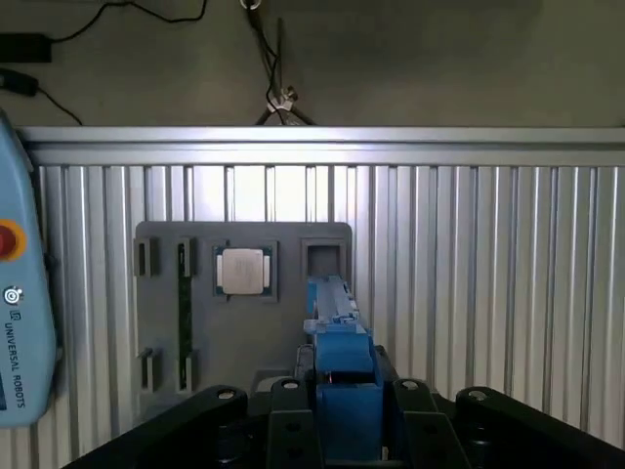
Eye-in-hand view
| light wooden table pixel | light wooden table not found |
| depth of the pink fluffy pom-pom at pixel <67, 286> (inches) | not in view |
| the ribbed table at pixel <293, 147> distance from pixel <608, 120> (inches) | 50.5 |
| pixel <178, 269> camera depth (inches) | 13.5 |
